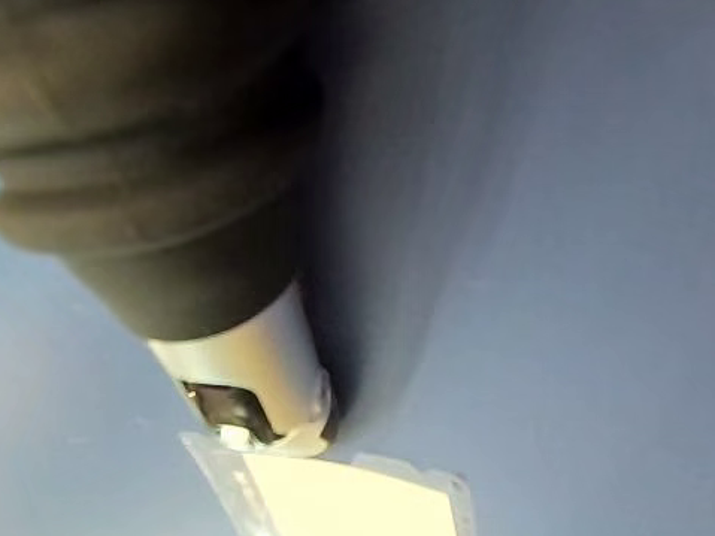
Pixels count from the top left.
<question>Tell me the distance from the camera to point 261,151.</question>
<answer>Measured from the camera, point 261,151 is 76 mm away.</answer>
<question>How far away from the viewer does point 215,363 sit?</question>
<answer>The depth of point 215,363 is 96 mm.</answer>
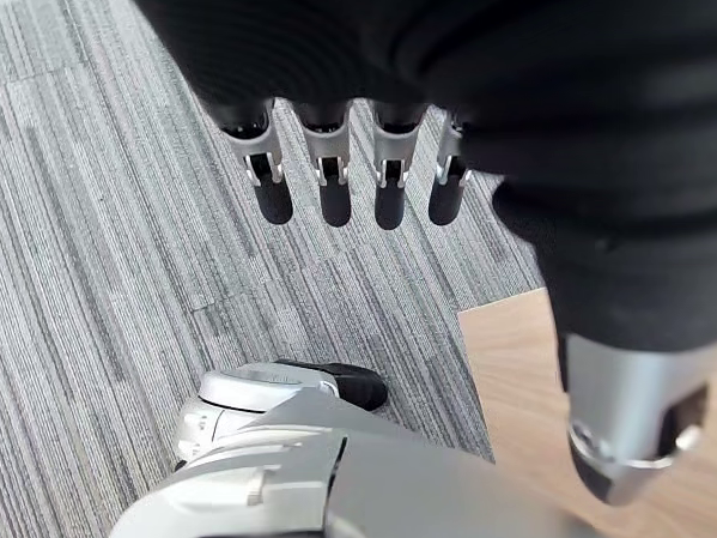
<question>Tell me the distance from the camera to point 29,77.</question>
<answer>Measured from the camera, point 29,77 is 624 mm away.</answer>
<question>How far away from the viewer does point 676,479 sit?</question>
<answer>The depth of point 676,479 is 239 mm.</answer>
